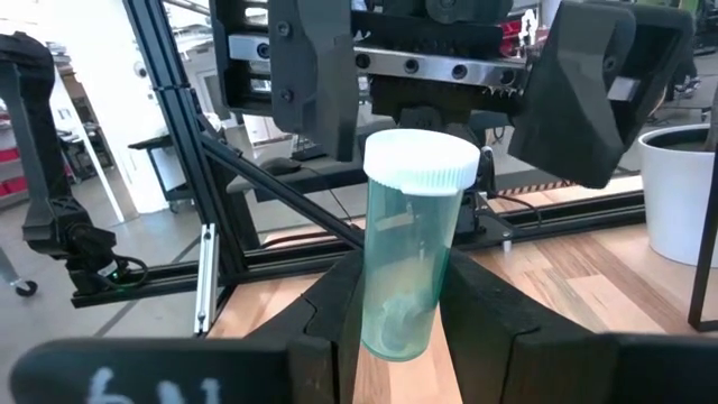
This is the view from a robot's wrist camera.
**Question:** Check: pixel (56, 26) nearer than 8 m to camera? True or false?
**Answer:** true

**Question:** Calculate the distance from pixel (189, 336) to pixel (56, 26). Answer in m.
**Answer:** 4.4 m

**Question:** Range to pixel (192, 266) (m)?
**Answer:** 0.6 m

